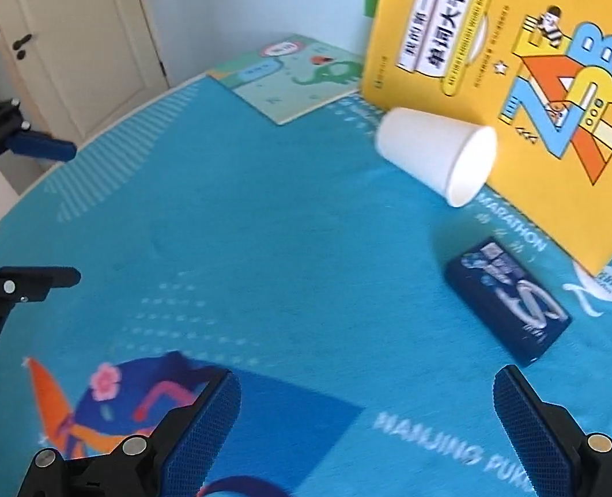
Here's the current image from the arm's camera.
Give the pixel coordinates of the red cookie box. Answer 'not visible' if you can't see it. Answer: not visible
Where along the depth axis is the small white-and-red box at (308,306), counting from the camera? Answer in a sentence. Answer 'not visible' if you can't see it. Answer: not visible
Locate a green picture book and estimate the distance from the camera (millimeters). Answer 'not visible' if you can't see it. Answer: (298,76), 451 millimeters
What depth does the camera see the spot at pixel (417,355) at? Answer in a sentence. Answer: Judging by eye, the spot at pixel (417,355) is 215 millimeters from the camera.
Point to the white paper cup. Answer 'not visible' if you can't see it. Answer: (438,156)
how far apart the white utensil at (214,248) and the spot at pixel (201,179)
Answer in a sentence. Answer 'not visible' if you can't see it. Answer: not visible
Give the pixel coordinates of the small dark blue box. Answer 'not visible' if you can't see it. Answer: (509,299)
